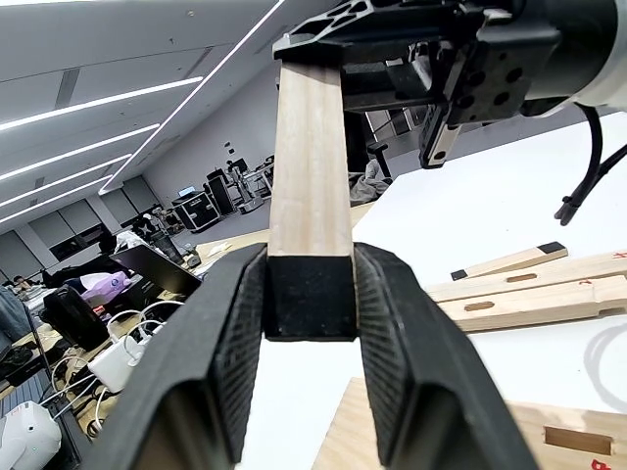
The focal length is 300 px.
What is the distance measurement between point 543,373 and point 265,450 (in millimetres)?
278

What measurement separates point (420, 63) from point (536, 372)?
0.273 metres

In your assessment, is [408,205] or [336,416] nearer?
[336,416]

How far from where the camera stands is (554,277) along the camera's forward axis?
321 millimetres

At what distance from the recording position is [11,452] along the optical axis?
0.372 meters

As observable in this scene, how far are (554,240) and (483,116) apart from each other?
0.341 m

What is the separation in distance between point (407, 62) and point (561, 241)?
0.374m

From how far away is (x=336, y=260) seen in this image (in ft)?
0.309

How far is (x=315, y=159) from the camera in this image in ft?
0.379

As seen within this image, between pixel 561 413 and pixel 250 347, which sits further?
pixel 561 413

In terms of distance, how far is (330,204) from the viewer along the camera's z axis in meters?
0.105

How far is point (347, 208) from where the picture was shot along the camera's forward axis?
104mm

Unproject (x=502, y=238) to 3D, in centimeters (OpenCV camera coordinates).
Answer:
(29.2, -0.6, 45.6)

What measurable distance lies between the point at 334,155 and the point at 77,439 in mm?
619

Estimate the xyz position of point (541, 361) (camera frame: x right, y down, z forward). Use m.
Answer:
(0.208, 0.108, 0.268)

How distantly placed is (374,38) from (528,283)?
317 millimetres

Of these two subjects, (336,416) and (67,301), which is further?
(67,301)

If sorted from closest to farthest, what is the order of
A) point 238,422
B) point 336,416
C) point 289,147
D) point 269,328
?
point 238,422 < point 269,328 < point 289,147 < point 336,416

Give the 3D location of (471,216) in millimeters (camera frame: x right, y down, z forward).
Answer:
(301, -48, 558)

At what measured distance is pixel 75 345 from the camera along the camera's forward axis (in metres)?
0.944

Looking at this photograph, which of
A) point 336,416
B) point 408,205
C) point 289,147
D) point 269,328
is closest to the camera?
point 269,328

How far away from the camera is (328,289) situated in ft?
0.299

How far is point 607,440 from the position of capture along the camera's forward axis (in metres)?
0.180
